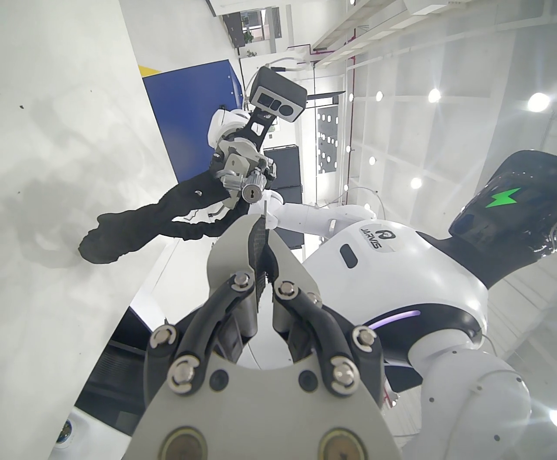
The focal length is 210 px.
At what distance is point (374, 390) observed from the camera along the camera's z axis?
0.184 ft

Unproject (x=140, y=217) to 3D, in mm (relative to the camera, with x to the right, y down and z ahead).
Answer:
(-158, -21, 257)

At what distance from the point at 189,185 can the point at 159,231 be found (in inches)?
3.13

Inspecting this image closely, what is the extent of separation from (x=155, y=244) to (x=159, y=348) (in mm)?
470

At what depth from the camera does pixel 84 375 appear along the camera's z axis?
254 mm

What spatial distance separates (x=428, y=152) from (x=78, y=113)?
216.51 inches

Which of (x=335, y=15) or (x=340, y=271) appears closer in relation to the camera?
(x=340, y=271)

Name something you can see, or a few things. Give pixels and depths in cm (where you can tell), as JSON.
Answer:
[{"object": "thin metal key", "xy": [266, 207]}, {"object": "round keyhole", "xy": [252, 191], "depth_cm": 19.3}]

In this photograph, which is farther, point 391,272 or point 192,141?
point 192,141

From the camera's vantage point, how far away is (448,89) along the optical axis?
3.52 meters

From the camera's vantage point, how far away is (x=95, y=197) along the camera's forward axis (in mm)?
323

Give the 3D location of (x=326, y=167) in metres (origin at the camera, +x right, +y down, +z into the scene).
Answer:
(1.868, -2.053, 6.439)

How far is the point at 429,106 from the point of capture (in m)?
3.93

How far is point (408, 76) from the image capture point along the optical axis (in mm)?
4216

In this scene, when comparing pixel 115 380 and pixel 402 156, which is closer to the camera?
pixel 115 380

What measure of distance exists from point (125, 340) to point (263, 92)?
0.91 metres

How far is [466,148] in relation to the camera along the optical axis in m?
3.43

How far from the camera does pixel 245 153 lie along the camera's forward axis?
28.4 cm
